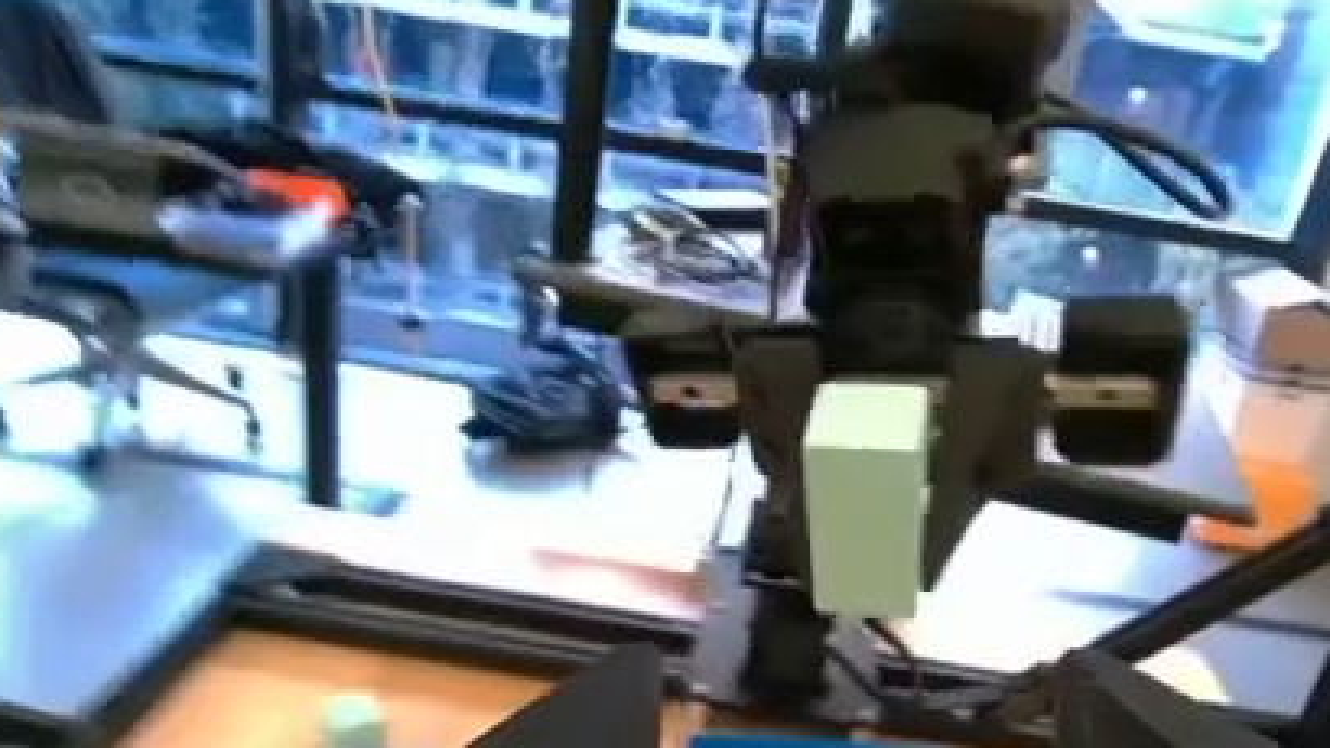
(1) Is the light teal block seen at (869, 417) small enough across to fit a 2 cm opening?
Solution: no
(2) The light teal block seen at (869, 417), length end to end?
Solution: 68 mm
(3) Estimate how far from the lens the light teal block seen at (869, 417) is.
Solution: 288 mm
